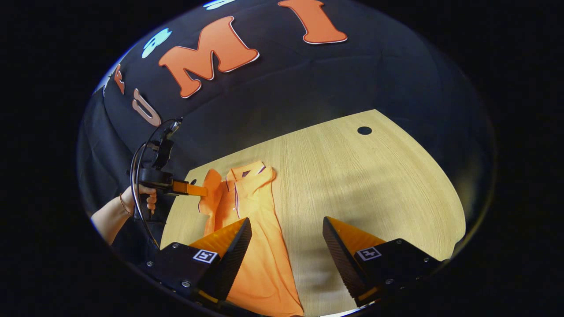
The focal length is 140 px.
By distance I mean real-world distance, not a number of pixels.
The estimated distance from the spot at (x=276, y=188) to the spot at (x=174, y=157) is 0.70 meters.
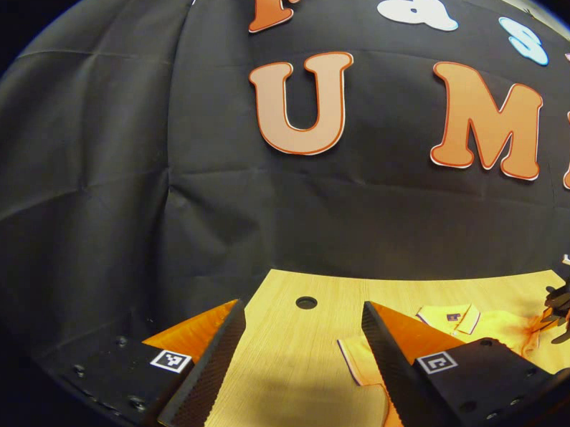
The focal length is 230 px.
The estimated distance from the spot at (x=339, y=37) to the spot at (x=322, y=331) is 0.82 meters.
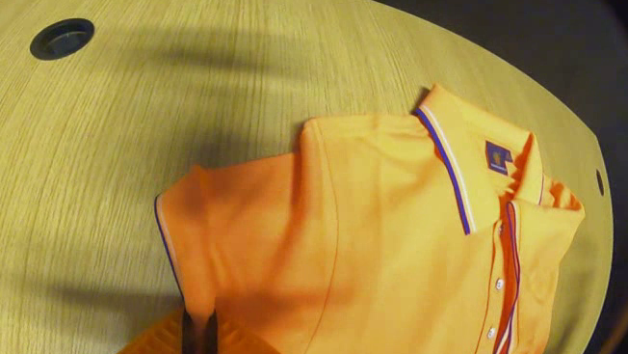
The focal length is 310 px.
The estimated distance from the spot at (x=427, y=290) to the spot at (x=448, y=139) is 0.12 meters.
